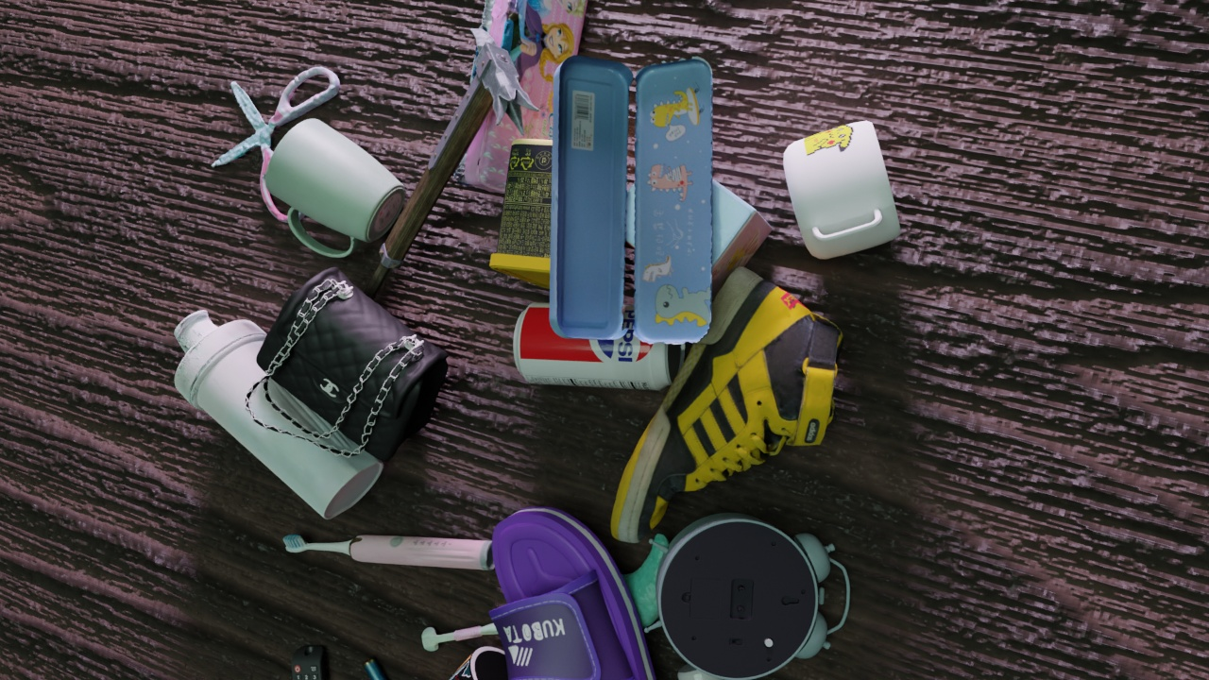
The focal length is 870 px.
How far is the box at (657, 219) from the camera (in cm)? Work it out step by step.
Edge pixels: (617, 63), (616, 339)
Real span across the view ≈ 20.3 cm
Apparent span = √((617 - 616)² + (339 - 63)²) = 276 px
Distance = focal length × real span / apparent span = 870 × 20.3 / 276 = 64.0 cm
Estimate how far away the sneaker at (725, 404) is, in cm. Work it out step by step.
Edge pixels: (767, 280), (624, 542)
Real span across the view ≈ 23.4 cm
Apparent span = √((767 - 624)² + (542 - 280)²) = 298 px
Distance = focal length × real span / apparent span = 870 × 23.4 / 298 = 68.3 cm
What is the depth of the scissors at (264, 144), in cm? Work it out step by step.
Edge pixels: (330, 69), (272, 215)
Real span across the view ≈ 15.8 cm
Apparent span = √((330 - 272)² + (215 - 69)²) = 157 px
Distance = focal length × real span / apparent span = 870 × 15.8 / 157 = 87.6 cm
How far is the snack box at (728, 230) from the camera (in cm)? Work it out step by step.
Edge pixels: (627, 185), (753, 254)
Real span across the view ≈ 11.4 cm
Apparent span = √((753 - 627)² + (254 - 185)²) = 144 px
Distance = focal length × real span / apparent span = 870 × 11.4 / 144 = 68.9 cm
